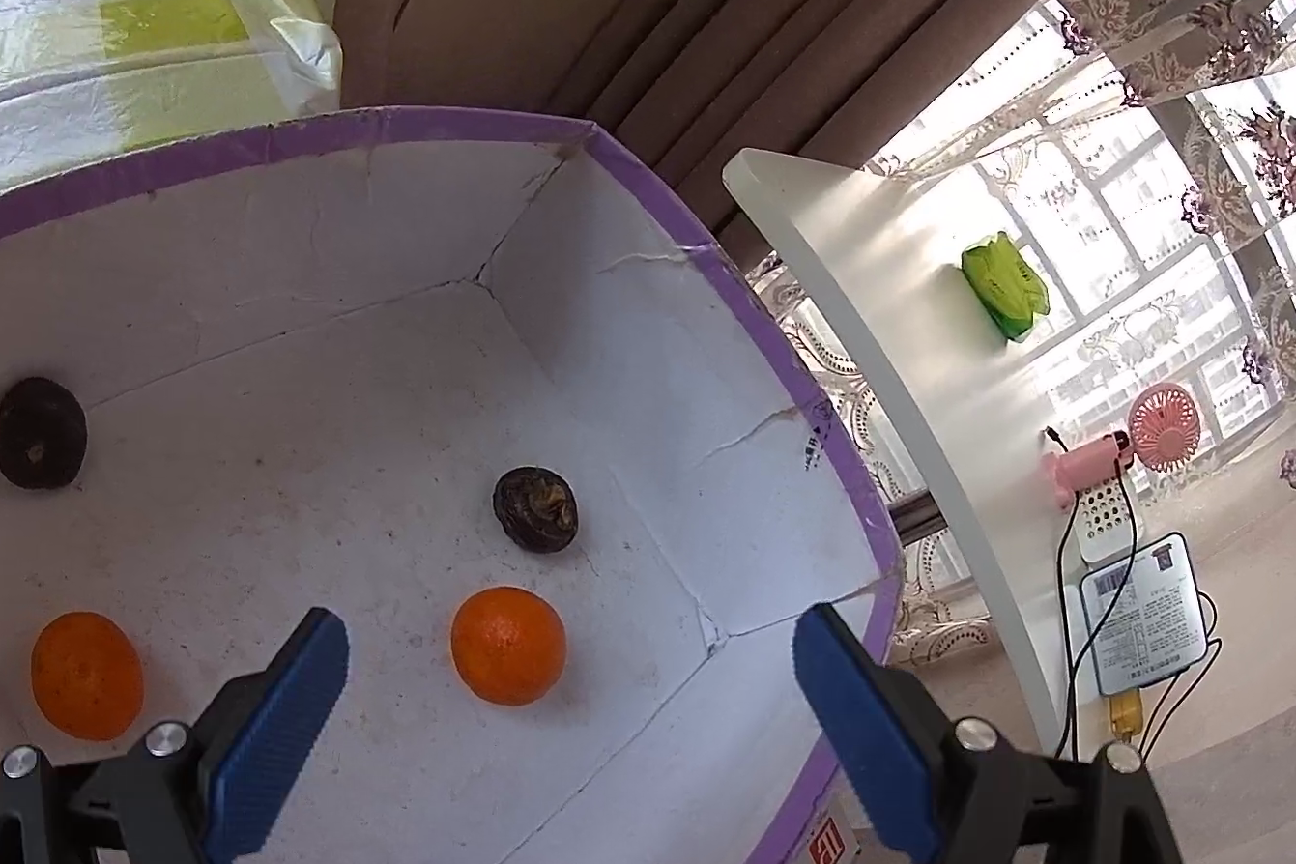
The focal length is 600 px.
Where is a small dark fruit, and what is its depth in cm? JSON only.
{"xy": [534, 500], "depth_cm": 25.0}
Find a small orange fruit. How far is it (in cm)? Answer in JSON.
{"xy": [507, 635], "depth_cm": 20.0}
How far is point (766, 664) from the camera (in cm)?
25.8
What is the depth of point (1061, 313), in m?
0.744
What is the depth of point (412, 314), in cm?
28.1
